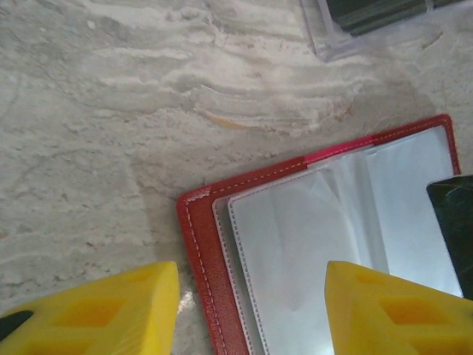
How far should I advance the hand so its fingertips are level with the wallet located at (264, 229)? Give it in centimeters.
4.1 centimeters
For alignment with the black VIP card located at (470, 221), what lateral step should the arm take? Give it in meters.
0.084 meters to the right
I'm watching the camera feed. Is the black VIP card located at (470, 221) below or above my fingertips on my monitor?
above
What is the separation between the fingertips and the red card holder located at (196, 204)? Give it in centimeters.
4.0 centimeters
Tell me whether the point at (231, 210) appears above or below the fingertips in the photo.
above
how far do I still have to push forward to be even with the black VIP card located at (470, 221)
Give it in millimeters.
37 millimeters
